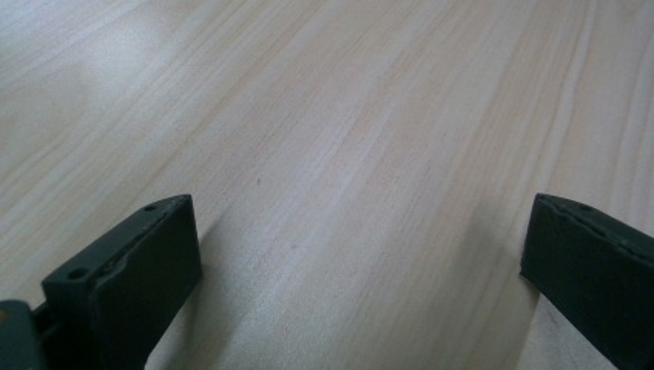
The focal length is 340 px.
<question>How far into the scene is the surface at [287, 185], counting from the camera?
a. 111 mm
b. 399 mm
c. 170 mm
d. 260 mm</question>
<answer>a</answer>
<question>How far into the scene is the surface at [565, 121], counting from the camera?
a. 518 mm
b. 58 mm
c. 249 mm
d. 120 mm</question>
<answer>d</answer>
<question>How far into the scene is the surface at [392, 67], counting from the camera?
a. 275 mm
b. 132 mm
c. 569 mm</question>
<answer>b</answer>
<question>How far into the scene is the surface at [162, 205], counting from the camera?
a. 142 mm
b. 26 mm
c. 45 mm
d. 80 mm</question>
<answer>d</answer>
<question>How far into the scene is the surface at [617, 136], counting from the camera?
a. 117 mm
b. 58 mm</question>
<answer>a</answer>
